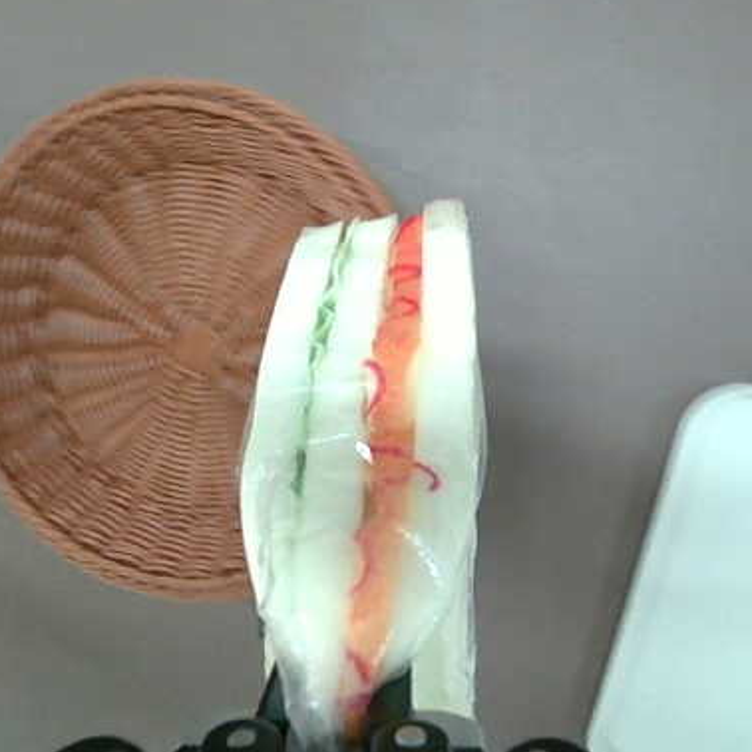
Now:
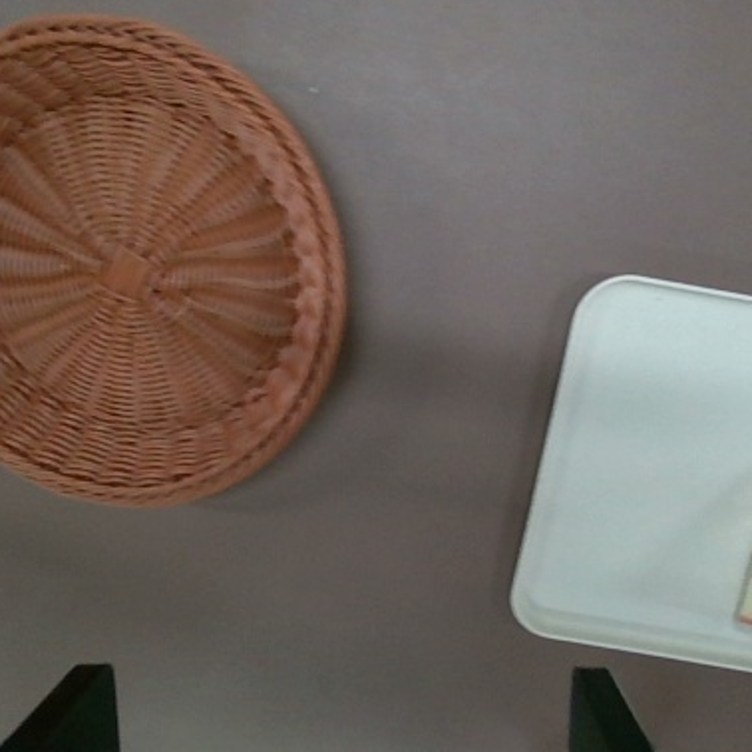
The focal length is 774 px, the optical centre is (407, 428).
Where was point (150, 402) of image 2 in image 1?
[206, 486]
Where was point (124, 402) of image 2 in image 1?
[179, 484]
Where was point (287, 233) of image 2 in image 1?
hidden
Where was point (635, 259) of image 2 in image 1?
[748, 366]
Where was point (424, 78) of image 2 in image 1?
[532, 163]
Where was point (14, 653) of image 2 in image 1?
[32, 745]
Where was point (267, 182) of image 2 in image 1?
hidden
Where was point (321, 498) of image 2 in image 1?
hidden
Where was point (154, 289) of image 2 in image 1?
[223, 365]
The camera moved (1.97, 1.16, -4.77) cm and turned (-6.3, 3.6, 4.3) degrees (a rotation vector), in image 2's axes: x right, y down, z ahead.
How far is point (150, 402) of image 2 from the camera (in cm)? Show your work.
Same point in image 1: (206, 486)
Lens distortion: small
Corrected for the turn = (206, 486) rotated by (6.3, -3.6, -4.3) degrees = (156, 418)
Shift in y = 418 - 402 = 16 px
Pixels from centre = 418 - 428 = -10 px
Depth = (focal length * move down - pixels from centre * move ahead) / shift = (774 * 1.16 - (-10) * (-4.77)) / 16 = (897.84 - 47.7) / 16 = 850.14 / 16 = 53.1 cm
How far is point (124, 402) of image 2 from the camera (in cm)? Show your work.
Same point in image 1: (179, 484)
Lens distortion: small
Corrected for the turn = (179, 484) rotated by (6.3, -3.6, -4.3) degrees = (128, 418)
Shift in y = 418 - 402 = 16 px
Pixels from centre = 418 - 428 = -10 px
Depth = (focal length * move down - pixels from centre * move ahead) / shift = (774 * 1.16 - (-10) * (-4.77)) / 16 = (897.84 - 47.7) / 16 = 850.14 / 16 = 53.1 cm
